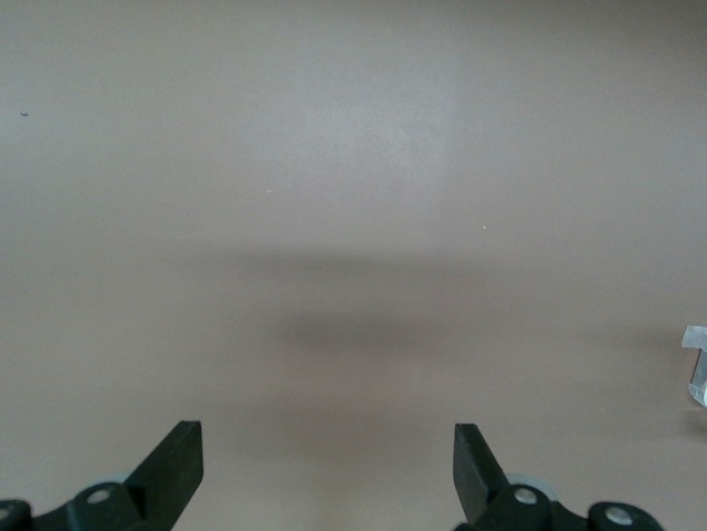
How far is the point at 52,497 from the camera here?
2.063 ft

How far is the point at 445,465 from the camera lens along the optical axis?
607 mm

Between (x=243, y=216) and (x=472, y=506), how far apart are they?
1.548ft

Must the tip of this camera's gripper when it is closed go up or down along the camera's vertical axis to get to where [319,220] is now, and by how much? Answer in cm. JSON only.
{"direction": "up", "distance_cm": 12.5}

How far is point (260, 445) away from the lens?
60.6 centimetres

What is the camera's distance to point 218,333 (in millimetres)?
575

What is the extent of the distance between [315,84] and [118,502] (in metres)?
0.494

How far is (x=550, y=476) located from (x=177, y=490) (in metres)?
0.624

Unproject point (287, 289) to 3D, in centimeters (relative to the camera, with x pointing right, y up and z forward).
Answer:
(-9.0, -2.5, 56.1)

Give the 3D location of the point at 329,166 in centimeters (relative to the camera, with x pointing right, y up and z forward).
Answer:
(-3.4, 12.8, 52.9)

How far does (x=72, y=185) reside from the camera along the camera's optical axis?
54.0 cm

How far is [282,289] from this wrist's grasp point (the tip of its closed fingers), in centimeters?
40.8

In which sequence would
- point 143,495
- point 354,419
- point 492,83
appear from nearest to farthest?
point 143,495
point 492,83
point 354,419

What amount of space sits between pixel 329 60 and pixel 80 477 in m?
0.676

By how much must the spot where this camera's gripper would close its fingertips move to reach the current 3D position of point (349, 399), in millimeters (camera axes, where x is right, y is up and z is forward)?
(0, -116, 426)

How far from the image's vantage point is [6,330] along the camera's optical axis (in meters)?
0.579

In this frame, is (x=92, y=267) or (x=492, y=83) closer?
(x=492, y=83)

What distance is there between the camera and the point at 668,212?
53.3 centimetres

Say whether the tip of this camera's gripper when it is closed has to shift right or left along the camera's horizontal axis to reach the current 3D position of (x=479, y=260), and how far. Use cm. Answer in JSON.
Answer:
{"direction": "right", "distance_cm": 16.8}

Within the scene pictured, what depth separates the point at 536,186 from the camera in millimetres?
530

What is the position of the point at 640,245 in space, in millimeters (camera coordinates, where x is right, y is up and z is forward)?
(362, 32, 542)

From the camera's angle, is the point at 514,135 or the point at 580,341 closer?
the point at 514,135

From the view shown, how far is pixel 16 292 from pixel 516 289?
665 millimetres

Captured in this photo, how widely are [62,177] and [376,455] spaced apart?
0.556 metres

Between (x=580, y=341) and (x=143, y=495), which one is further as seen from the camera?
(x=580, y=341)

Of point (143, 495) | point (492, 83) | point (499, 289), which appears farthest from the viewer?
point (499, 289)

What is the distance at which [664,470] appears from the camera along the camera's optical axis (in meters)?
0.603
